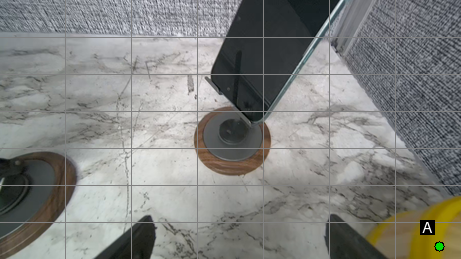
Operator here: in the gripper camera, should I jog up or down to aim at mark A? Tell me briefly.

It's down.

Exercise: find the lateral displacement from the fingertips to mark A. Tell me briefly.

4.7 inches to the right to line up with mark A.

